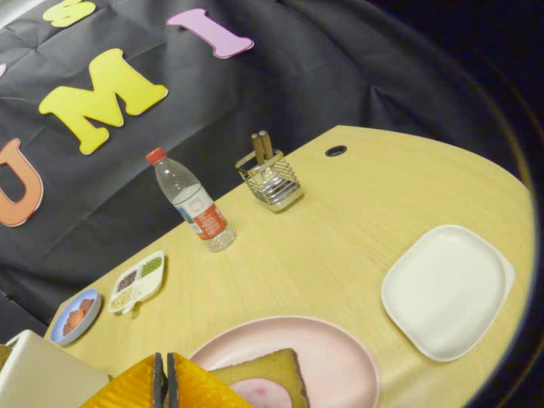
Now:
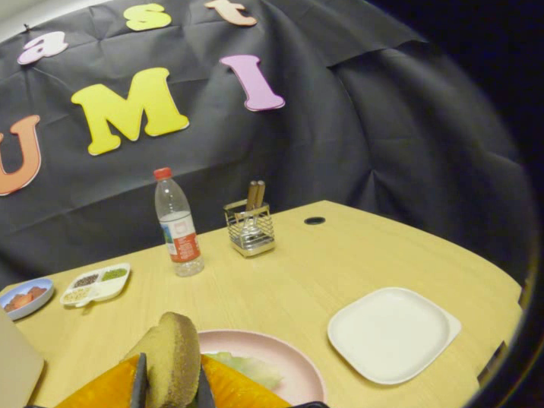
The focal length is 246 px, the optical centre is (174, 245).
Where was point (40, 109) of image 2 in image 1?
[15, 131]
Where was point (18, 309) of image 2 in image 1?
[75, 328]
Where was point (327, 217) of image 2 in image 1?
[347, 144]
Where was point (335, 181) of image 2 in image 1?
[340, 104]
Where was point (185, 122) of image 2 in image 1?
[163, 91]
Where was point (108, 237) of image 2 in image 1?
[137, 226]
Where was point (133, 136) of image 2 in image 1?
[118, 122]
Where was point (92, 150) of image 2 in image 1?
[84, 149]
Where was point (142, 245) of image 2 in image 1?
[169, 224]
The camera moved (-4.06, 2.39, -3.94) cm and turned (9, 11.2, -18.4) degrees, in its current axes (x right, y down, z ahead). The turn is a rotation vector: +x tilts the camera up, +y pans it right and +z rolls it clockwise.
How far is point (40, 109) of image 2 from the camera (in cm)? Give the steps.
Same point in image 1: (15, 131)
Lens distortion: too large to triangulate
Depth ≈ 66.3 cm
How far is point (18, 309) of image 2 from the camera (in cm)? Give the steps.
Same point in image 1: (75, 328)
Lens distortion: too large to triangulate
Depth ≈ 46.6 cm
